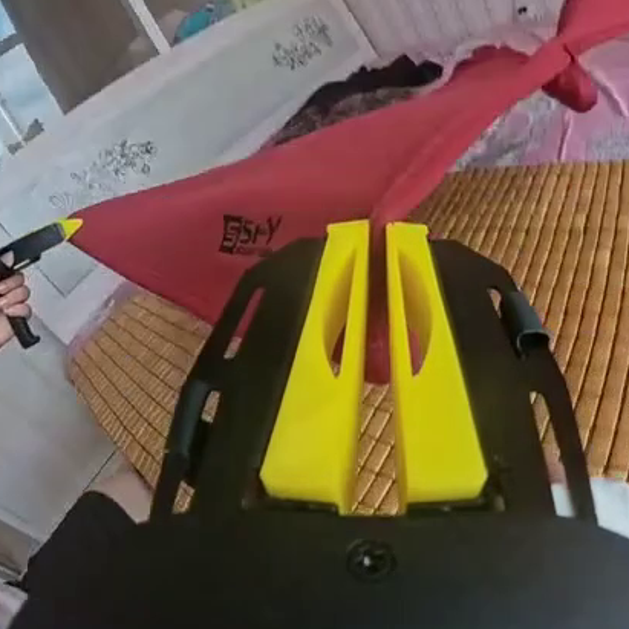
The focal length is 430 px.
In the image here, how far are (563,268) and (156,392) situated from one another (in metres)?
0.74

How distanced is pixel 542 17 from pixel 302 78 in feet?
3.46

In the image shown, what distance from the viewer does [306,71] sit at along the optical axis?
1.64 metres

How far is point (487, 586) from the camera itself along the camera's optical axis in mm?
46

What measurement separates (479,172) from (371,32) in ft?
4.93

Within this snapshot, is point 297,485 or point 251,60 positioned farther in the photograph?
point 251,60

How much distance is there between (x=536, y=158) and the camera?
715 mm

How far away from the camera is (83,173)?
1.20m

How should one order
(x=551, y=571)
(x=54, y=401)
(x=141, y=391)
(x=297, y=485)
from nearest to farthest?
1. (x=551, y=571)
2. (x=297, y=485)
3. (x=141, y=391)
4. (x=54, y=401)

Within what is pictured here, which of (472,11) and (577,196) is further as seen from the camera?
(472,11)

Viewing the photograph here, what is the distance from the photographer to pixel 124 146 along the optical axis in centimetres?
126.6

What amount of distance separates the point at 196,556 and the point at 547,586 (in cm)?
4.4

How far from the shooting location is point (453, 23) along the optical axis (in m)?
1.54

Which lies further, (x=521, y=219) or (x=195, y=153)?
(x=195, y=153)

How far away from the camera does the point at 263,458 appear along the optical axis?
0.226ft

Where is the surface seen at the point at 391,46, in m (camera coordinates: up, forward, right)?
(1.305, 1.807, 0.354)

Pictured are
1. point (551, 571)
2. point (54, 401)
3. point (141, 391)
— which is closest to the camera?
point (551, 571)

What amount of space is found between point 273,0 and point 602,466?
1924 mm

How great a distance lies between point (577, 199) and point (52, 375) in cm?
158.9

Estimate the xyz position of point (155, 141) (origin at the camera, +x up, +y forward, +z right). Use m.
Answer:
(0.555, 1.324, -0.552)

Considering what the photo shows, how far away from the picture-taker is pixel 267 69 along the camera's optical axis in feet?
5.01

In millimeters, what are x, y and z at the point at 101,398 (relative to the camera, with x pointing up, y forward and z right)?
(-200, 911, -472)

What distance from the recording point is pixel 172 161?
4.499 feet
